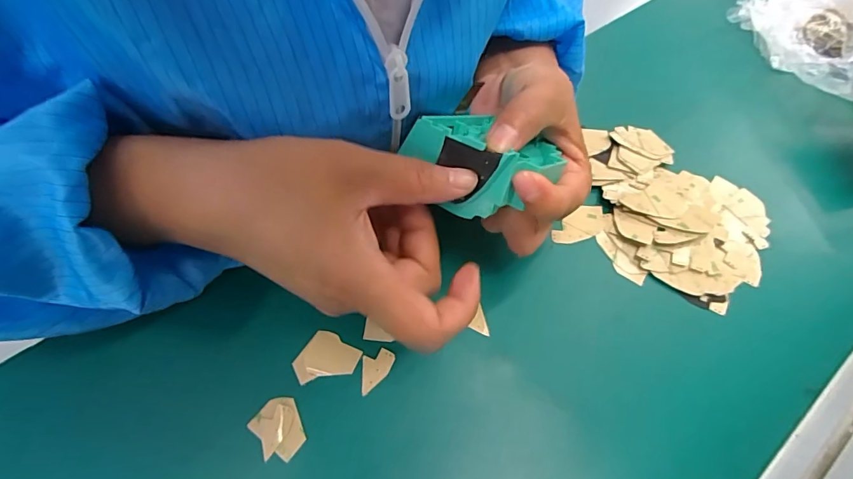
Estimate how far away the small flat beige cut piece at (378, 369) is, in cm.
25.6
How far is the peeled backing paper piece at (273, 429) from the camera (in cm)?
23.8
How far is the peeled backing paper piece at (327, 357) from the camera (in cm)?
25.6
